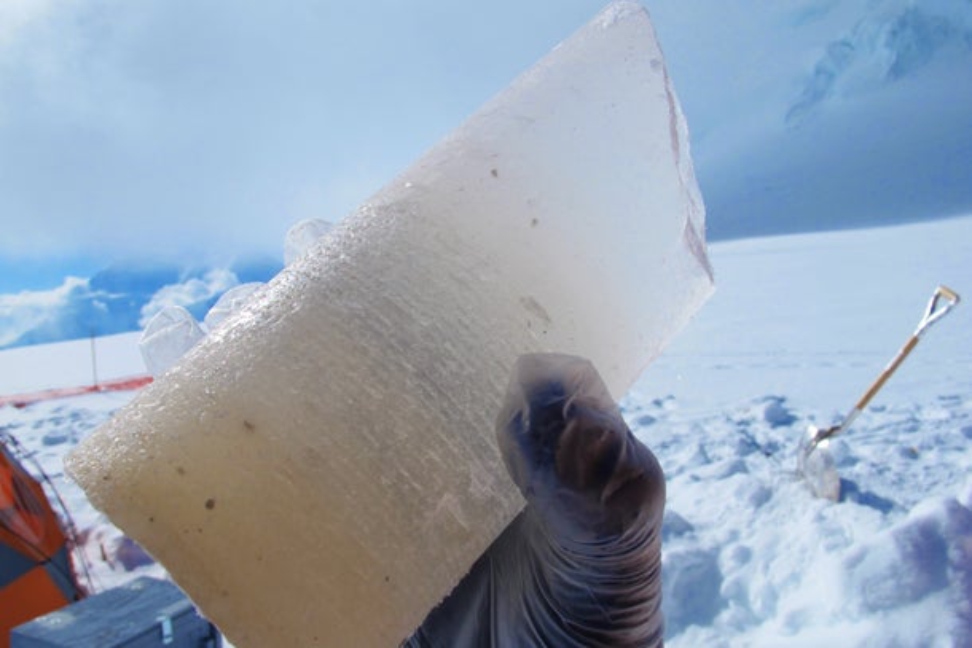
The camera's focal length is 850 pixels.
Operator: Which one is closer to the lens, the shovel blade or the point at (415,245), in this image?
Robot: The point at (415,245).
Operator: The shovel: less than 2000 millimeters from camera? Reply YES or NO.
Robot: NO.
Operator: How far back from the lens is the point at (360,542)? Use millimeters.
Robot: 1037 millimeters.
Operator: The shovel seen at (821,437) to the shovel blade seen at (819,467), how far? Use millimeters.
Robot: 207 millimeters.
Operator: Is the point at (136,500) in excess of 2000 millimeters from the lens? Reply YES or NO.
Robot: NO.
Operator: How far into the scene is the point at (402,242), counting from the camera? Use millimeters.
Robot: 1106 millimeters.
Operator: How long would a straight line from the point at (360,542) to the point at (136,500) be? Use millimeters.
Robot: 274 millimeters.
